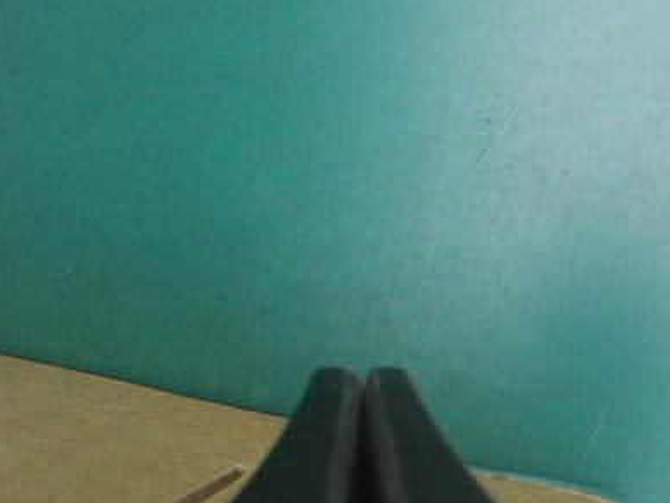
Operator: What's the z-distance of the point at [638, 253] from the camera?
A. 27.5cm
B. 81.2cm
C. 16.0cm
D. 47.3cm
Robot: A.
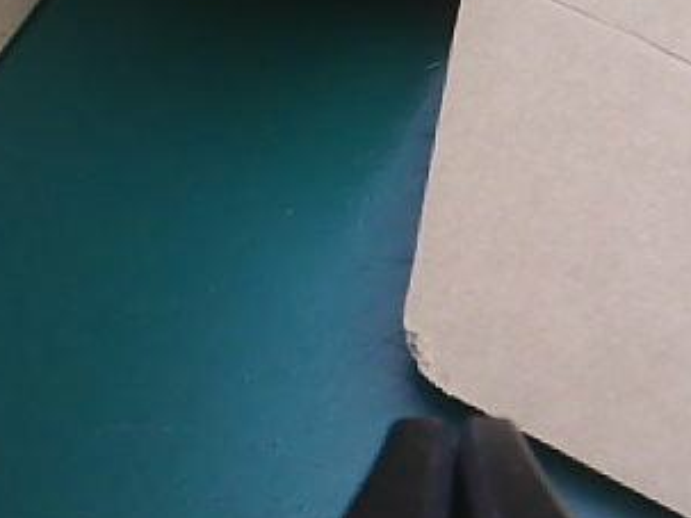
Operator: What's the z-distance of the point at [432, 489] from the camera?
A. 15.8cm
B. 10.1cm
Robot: B.
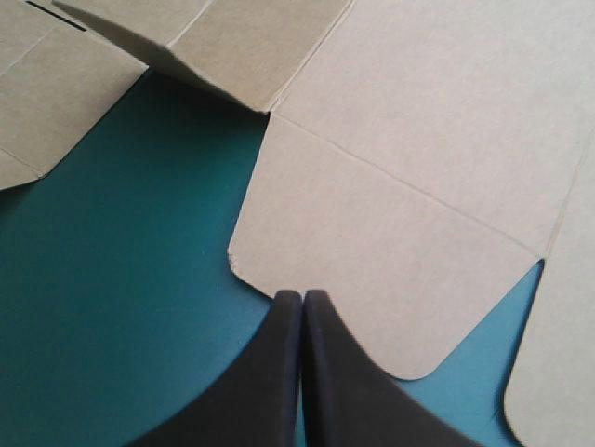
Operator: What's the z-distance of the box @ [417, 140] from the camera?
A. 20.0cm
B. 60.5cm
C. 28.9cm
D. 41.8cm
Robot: C.
